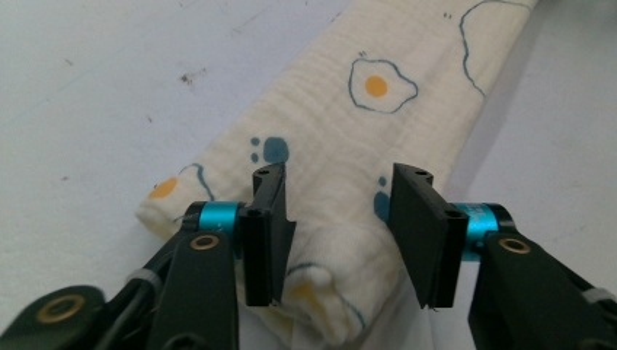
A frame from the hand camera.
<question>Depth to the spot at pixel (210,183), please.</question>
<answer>3.9 inches.</answer>
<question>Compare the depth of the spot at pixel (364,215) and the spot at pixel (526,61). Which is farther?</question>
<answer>The spot at pixel (526,61).</answer>
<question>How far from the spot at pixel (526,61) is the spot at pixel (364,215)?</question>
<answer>5.9 inches.</answer>
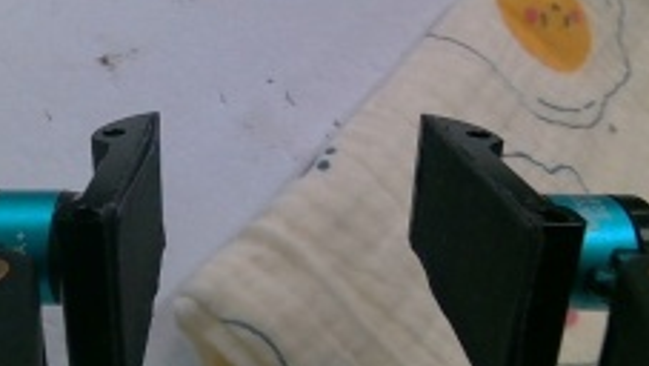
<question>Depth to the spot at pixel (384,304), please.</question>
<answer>5.5 inches.</answer>
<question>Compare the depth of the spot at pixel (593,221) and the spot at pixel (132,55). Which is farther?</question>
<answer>The spot at pixel (132,55).</answer>
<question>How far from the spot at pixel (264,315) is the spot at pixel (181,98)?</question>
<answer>3.3 inches.</answer>
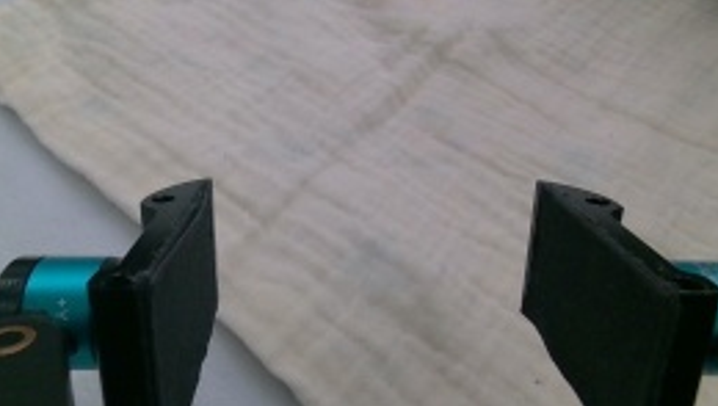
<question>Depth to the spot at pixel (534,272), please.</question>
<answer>4.4 inches.</answer>
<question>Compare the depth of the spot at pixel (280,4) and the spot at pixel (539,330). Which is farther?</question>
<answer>The spot at pixel (280,4).</answer>
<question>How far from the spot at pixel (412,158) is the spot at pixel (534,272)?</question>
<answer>3.7 inches.</answer>
